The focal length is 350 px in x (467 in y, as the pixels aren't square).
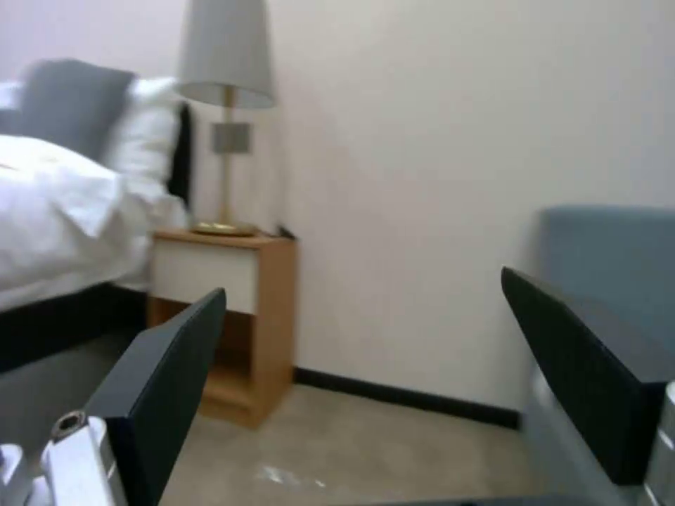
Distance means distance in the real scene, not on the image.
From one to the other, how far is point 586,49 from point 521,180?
1.138 ft

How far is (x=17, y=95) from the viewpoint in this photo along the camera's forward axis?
111.4 centimetres

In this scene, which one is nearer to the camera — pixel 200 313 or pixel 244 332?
pixel 200 313

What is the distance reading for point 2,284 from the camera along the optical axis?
0.73m

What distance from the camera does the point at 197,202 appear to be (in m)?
1.42

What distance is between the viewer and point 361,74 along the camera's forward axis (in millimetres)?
1239

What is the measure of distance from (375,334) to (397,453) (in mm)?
340

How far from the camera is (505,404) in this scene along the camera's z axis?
1166 mm

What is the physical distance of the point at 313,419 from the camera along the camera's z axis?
44.36 inches

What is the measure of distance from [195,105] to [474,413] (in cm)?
137.7

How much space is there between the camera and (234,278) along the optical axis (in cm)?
102.6

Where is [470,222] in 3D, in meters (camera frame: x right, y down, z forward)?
(0.451, -0.065, 1.169)

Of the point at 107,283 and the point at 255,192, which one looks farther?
the point at 255,192

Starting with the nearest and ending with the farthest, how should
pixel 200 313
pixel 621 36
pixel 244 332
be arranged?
pixel 200 313 < pixel 621 36 < pixel 244 332

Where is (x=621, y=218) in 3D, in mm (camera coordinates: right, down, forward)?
(765, -60, 924)

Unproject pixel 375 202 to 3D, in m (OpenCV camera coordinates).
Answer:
(0.136, -0.122, 1.246)

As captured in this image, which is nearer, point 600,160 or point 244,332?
point 600,160

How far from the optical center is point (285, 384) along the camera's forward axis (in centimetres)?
124.9

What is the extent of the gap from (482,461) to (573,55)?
3.182 ft

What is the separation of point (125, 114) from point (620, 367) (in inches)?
57.93

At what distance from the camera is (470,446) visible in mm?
1059

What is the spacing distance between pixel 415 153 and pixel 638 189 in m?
0.67

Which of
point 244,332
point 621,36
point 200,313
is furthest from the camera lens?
point 244,332
